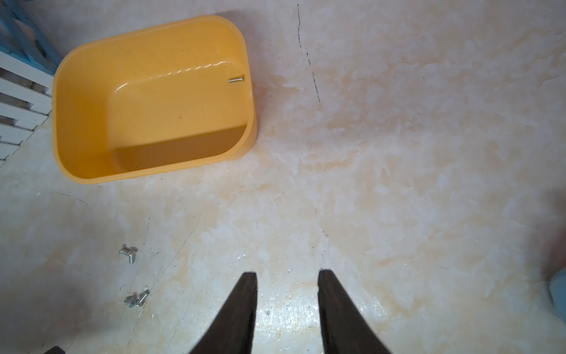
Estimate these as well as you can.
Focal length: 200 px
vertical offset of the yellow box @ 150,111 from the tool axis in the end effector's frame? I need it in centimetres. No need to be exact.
up: 3 cm
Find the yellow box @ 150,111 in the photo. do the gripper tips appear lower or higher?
lower
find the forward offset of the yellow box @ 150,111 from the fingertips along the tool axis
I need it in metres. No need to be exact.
~0.24 m
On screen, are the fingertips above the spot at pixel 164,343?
yes
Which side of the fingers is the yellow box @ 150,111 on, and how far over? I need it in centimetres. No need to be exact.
left: 20 cm
